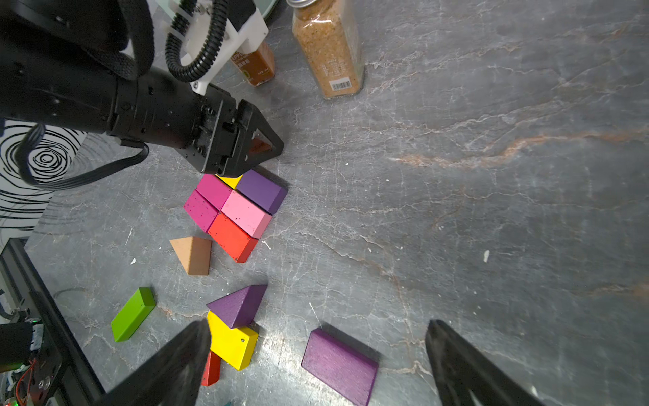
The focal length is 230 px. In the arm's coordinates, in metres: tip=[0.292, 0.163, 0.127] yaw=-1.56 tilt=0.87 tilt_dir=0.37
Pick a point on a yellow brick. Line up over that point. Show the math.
Yellow brick: pixel (233, 344)
Going straight down, the gripper lands at: (370, 308)
Gap right in the image ≈ -0.134 m
Gap up in the image ≈ -0.035 m
Image right, in the arm's axes = (cos(yaw), sin(yaw)) = (cos(-1.56), sin(-1.56)) = (0.011, -1.000)
Image up, in the arm's axes = (-sin(yaw), cos(yaw)) = (1.000, 0.011)
Move = gap right · image right + gap up · image up = -0.134 · (0.011, -1.000) + (-0.035) · (1.000, 0.011) = (-0.036, 0.134) m
Target = tip + move = (0.292, 0.163) + (-0.036, 0.134) = (0.256, 0.297) m
Length of the move = √((-0.036)² + 0.134²) = 0.139 m
Lined up before moving (within 0.02 m)? 0.139 ≥ 0.02, so no
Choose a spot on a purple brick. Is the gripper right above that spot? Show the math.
Purple brick: pixel (336, 364)
Going straight down, the gripper lands at: (370, 308)
Gap right in the image ≈ -0.027 m
Gap up in the image ≈ -0.039 m
Image right, in the arm's axes = (cos(yaw), sin(yaw)) = (cos(-1.56), sin(-1.56)) = (0.011, -1.000)
Image up, in the arm's axes = (-sin(yaw), cos(yaw)) = (1.000, 0.011)
Move = gap right · image right + gap up · image up = -0.027 · (0.011, -1.000) + (-0.039) · (1.000, 0.011) = (-0.039, 0.027) m
Target = tip + move = (0.292, 0.163) + (-0.039, 0.027) = (0.253, 0.190) m
Length of the move = √((-0.039)² + 0.027²) = 0.047 m
Lined up (within 0.02 m)? 0.047 ≥ 0.02, so no
